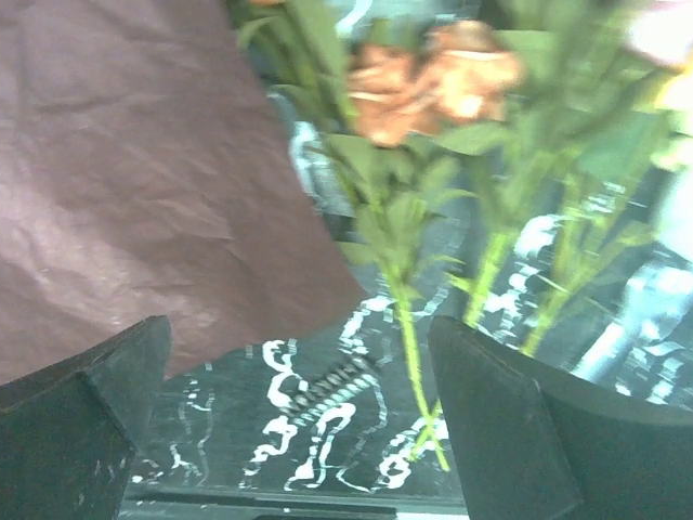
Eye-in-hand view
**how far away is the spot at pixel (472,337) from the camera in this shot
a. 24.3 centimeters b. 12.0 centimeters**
b

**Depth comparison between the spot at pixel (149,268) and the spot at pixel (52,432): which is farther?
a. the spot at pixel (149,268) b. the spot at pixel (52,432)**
a

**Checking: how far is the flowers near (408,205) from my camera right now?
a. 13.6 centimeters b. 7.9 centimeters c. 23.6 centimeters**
c

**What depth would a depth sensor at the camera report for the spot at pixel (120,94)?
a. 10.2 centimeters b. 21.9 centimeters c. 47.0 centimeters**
b

